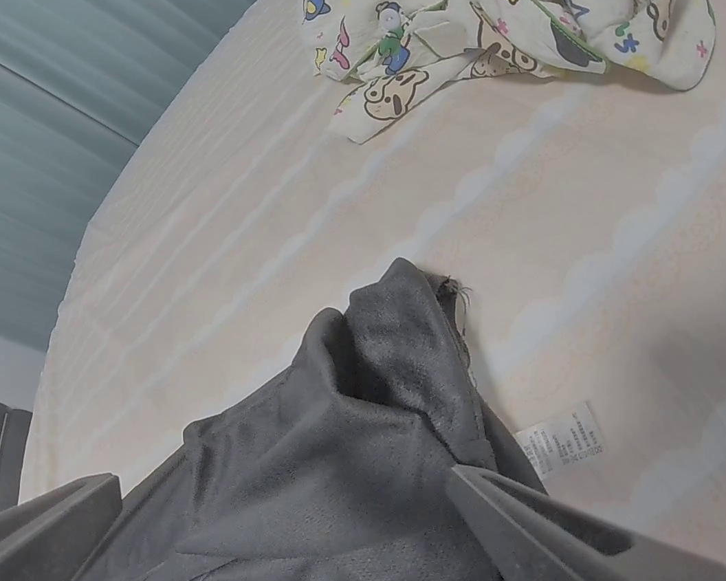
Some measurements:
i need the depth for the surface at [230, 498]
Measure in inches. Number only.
6.3
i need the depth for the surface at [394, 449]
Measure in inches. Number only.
4.8
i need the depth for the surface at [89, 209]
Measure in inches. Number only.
54.5
